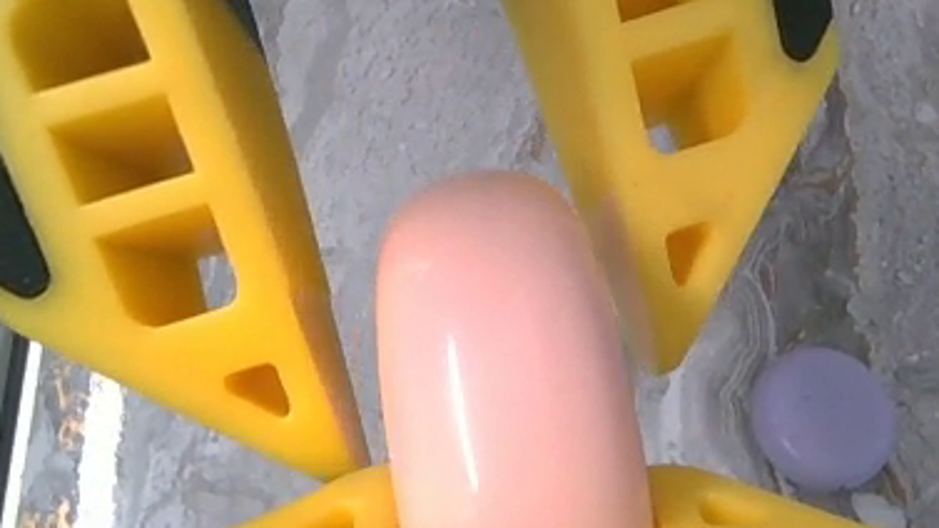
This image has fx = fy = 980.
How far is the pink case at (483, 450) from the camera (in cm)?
7.8
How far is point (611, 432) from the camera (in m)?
0.077
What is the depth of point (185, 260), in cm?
10.4
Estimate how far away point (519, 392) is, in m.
0.076
